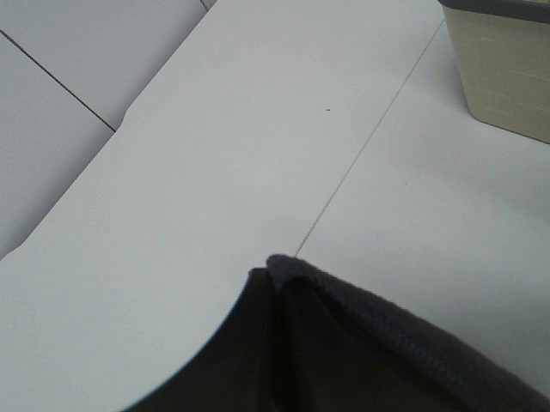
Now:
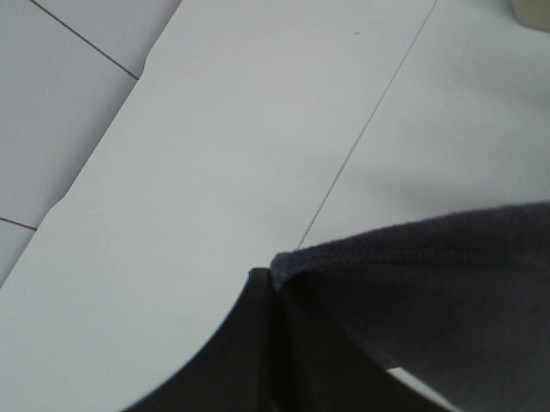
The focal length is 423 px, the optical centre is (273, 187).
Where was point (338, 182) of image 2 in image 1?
[304, 246]
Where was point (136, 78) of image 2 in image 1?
[113, 130]
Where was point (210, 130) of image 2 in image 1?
[183, 186]
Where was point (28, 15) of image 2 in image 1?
[15, 62]
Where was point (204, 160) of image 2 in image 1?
[174, 215]
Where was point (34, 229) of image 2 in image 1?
out of view
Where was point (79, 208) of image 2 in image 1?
[39, 255]
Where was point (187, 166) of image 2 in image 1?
[157, 219]
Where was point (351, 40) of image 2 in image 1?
[322, 115]
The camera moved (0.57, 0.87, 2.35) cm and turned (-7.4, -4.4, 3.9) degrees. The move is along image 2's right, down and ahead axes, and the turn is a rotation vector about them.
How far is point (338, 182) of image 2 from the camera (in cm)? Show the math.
In image 1: (304, 246)
Lens distortion: small
With the camera's turn undone = (304, 246) rotated by (7.4, 4.4, -3.9) degrees = (339, 188)
Shift in y = 188 - 182 = 6 px, too small to triangulate
Estimated depth ≈ 56.4 cm
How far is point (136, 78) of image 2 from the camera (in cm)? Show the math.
In image 1: (113, 130)
Lens distortion: small
With the camera's turn undone = (113, 130) rotated by (7.4, 4.4, -3.9) degrees = (140, 85)
Shift in y = 85 - 78 = 7 px, too small to triangulate
Estimated depth ≈ 98.3 cm
